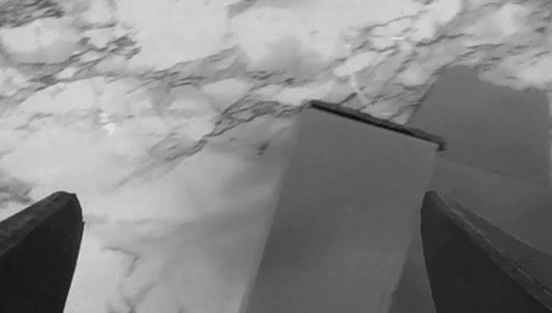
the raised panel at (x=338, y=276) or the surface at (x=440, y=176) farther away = the surface at (x=440, y=176)
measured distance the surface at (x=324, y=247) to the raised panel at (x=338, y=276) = 0.012 metres
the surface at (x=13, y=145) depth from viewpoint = 0.304 metres
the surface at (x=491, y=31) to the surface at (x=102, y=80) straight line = 0.200 metres
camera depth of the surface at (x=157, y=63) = 0.305 metres
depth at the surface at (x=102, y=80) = 0.304 metres
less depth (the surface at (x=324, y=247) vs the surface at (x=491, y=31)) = the surface at (x=324, y=247)
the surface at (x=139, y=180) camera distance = 0.308 metres
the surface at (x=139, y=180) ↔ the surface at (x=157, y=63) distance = 0.059 metres
